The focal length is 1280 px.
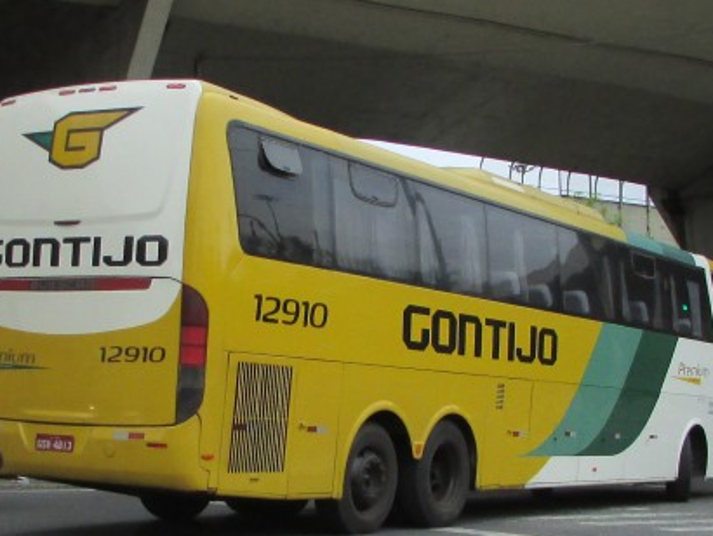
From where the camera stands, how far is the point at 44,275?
1002cm

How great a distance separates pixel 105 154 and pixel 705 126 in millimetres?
21378

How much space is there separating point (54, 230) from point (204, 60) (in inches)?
463

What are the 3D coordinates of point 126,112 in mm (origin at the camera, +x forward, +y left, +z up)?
(9978, 1809, 1222)

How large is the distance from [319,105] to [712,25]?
746cm

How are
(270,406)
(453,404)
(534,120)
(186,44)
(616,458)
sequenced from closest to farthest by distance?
1. (270,406)
2. (453,404)
3. (616,458)
4. (186,44)
5. (534,120)

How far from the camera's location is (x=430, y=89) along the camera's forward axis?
24.2 m

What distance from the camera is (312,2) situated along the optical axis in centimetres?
1755

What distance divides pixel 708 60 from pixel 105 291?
13893 millimetres

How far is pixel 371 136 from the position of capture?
2553cm

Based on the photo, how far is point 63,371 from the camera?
32.1ft

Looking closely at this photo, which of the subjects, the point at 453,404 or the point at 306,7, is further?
the point at 306,7

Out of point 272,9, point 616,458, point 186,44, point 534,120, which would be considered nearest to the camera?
point 616,458

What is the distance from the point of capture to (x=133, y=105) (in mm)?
9978

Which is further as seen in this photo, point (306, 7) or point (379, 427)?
point (306, 7)

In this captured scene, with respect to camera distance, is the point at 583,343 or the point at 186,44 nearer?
the point at 583,343

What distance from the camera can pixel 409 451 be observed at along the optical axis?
11.7m

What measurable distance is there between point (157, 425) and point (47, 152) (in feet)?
8.16

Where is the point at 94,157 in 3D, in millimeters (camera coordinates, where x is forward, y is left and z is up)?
(10003, 2060, 869)

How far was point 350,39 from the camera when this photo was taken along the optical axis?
747 inches

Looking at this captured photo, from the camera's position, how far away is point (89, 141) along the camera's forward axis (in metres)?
10.1

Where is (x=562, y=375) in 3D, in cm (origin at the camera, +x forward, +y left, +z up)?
(1390, -223, -116)

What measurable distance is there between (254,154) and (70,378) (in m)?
2.26
